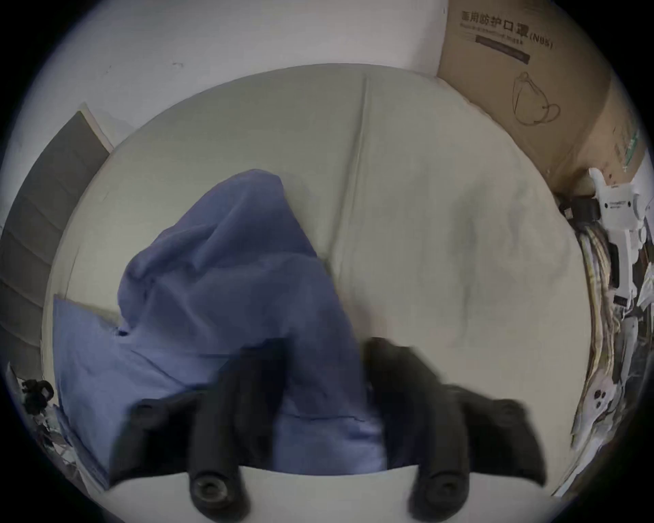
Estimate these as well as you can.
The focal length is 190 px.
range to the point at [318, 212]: 135 mm
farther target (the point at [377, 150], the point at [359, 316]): The point at [377, 150]
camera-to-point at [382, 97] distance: 235 mm
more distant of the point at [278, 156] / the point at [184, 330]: The point at [278, 156]
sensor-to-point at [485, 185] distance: 150 mm
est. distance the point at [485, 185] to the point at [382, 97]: 222 mm
